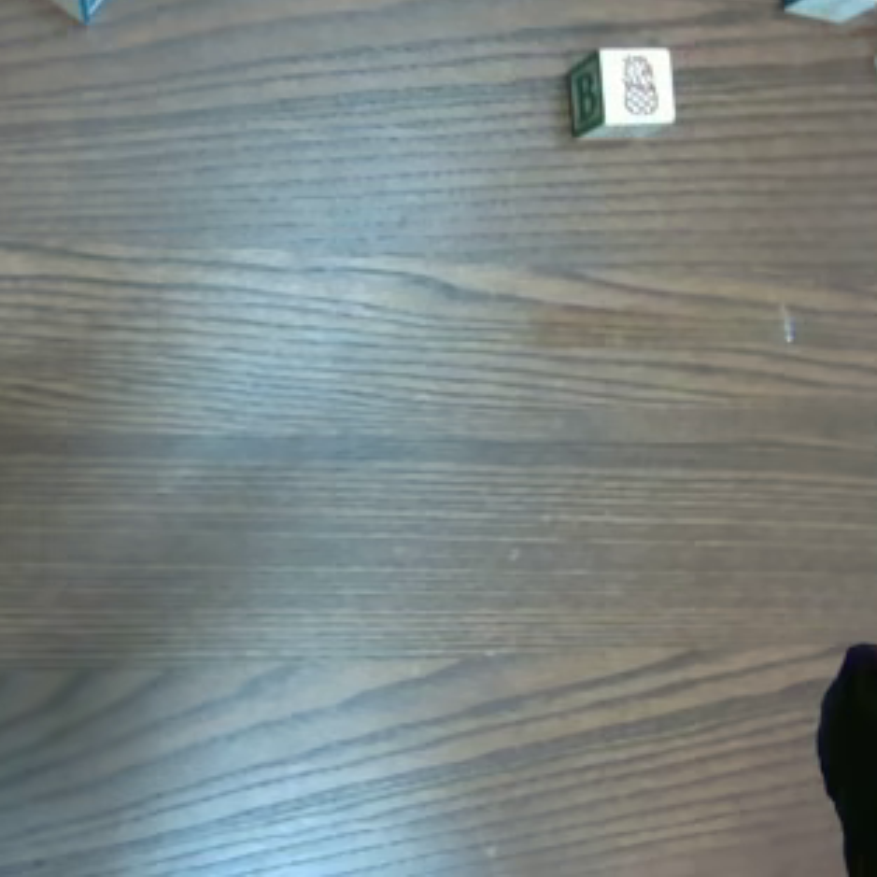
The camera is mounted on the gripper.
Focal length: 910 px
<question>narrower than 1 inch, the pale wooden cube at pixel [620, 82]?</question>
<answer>no</answer>
